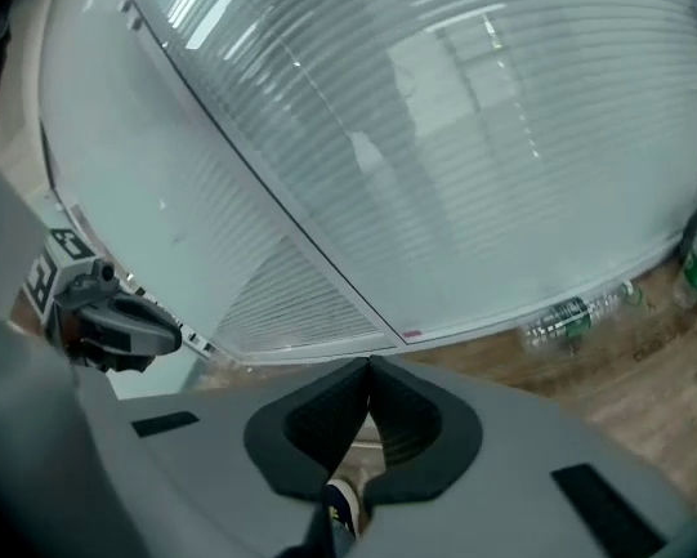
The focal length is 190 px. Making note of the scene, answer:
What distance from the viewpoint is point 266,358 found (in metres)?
1.040

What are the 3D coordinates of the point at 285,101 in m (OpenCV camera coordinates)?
(-0.098, -0.248, 0.209)

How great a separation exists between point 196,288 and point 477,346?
944mm

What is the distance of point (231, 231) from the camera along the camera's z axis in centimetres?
39.7

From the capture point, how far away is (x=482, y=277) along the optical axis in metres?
0.362

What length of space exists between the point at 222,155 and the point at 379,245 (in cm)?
32.0

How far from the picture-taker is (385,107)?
0.628 ft

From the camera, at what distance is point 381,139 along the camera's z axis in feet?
0.732

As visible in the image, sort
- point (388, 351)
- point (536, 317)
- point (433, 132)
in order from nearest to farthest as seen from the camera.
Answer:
point (433, 132), point (536, 317), point (388, 351)

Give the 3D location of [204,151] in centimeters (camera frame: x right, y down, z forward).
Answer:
(-26.7, -21.8, 26.9)

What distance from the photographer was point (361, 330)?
62.2cm

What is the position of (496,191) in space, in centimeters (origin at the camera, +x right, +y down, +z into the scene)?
(22.8, -13.4, 23.1)

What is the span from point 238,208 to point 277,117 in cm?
18.8

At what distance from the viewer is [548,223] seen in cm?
23.7

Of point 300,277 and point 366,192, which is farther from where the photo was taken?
point 300,277

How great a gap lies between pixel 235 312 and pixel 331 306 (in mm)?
417

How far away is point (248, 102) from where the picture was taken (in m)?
0.214

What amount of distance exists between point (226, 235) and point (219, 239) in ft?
0.101

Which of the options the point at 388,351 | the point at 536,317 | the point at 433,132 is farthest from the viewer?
the point at 388,351

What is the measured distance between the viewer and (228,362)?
1.427 metres

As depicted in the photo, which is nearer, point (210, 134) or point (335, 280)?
point (210, 134)

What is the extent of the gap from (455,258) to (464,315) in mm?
210
